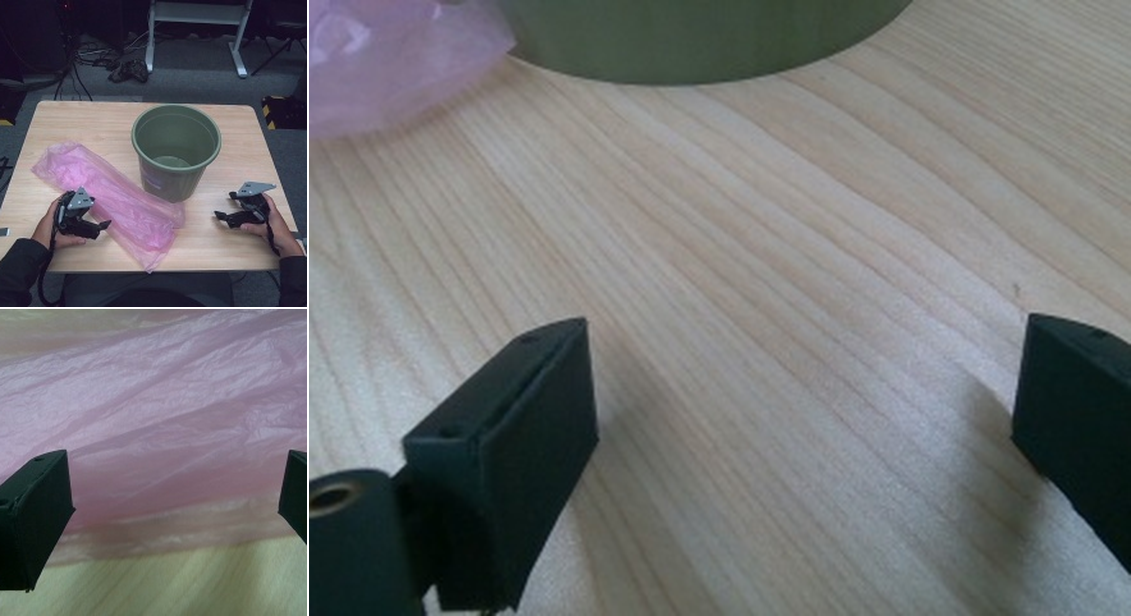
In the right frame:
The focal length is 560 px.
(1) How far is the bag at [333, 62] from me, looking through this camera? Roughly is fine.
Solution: Roughly 143 millimetres.
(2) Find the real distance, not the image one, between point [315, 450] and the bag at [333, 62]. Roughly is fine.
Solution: Roughly 96 millimetres.
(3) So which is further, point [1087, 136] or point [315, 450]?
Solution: Point [1087, 136].
